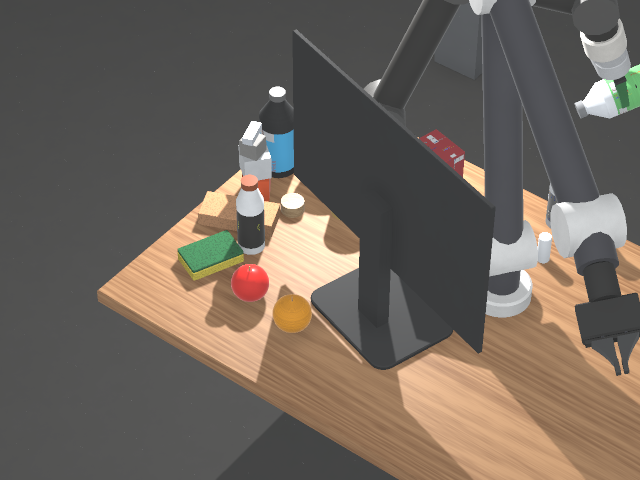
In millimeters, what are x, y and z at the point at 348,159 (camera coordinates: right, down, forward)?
(47, -133, 3054)

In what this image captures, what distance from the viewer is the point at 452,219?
2.843 m

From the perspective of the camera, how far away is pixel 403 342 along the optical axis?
10.315 ft

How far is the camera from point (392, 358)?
3.118 m

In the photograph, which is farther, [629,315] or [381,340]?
[381,340]

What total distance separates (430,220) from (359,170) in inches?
7.55

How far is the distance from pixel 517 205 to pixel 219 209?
0.578 meters

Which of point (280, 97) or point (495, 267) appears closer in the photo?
point (495, 267)

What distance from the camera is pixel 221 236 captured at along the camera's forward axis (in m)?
3.305

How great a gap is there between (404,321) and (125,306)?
19.16 inches

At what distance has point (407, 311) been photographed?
3.196 m

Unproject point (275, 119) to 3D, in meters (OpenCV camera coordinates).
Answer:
(-0.081, -0.219, 3.362)

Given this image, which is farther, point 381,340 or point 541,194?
point 541,194

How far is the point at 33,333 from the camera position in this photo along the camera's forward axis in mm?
4155

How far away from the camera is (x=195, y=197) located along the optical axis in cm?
447.5

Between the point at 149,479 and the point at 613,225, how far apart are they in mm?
1460

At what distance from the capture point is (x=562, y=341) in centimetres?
316.0

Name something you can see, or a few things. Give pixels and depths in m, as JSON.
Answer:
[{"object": "sponge", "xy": [210, 255], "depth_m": 3.270}, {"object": "cylinder", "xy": [544, 247], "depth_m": 3.265}]
